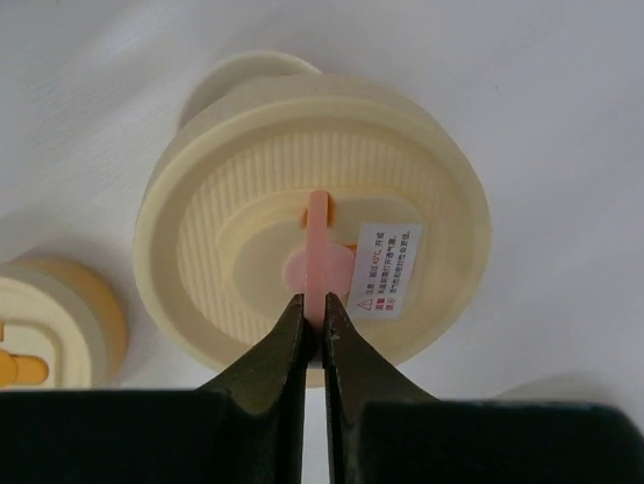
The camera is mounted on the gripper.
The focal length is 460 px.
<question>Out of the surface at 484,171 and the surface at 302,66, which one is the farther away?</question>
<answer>I'd go with the surface at 484,171.</answer>
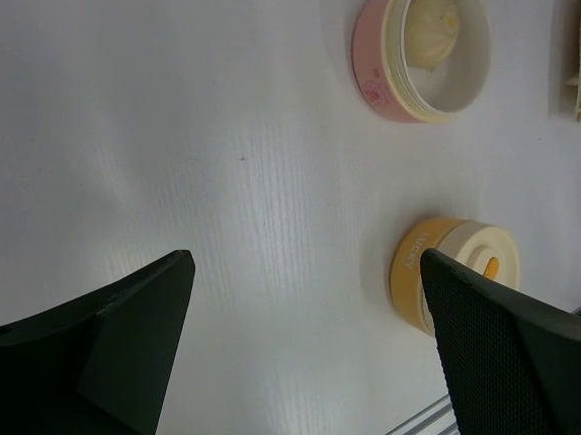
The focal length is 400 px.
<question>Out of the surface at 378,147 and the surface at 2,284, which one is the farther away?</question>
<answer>I'd go with the surface at 378,147.</answer>
